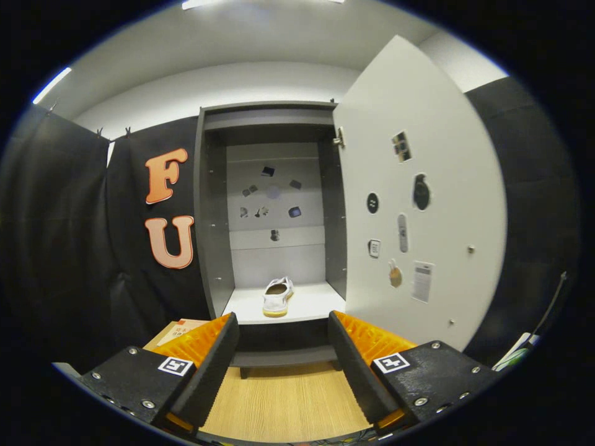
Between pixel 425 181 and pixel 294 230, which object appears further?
pixel 294 230

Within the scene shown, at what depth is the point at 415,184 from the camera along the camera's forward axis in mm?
219

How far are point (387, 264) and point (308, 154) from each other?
0.58 meters

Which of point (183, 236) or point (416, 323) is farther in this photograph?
point (183, 236)

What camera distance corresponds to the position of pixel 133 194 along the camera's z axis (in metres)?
0.81

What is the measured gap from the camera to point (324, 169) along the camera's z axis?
66.4 centimetres

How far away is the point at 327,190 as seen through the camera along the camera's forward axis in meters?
0.66

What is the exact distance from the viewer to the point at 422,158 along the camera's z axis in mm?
197

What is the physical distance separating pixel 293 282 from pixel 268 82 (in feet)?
4.79

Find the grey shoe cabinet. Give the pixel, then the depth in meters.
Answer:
(211, 248), 0.448 meters

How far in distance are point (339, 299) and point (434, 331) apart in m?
0.39

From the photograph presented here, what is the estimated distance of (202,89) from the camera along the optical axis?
3.321ft

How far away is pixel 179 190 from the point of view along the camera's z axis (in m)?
0.85

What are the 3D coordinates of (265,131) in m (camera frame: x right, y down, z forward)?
(-0.084, -0.293, 0.505)

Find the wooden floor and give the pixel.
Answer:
[286, 402]

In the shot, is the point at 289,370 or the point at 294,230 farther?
the point at 294,230

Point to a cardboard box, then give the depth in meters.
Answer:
(180,328), 0.592 meters

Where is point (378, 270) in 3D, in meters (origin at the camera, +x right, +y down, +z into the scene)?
(0.139, 0.091, 0.318)

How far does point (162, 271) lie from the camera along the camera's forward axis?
0.83 metres

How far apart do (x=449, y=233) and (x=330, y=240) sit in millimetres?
504
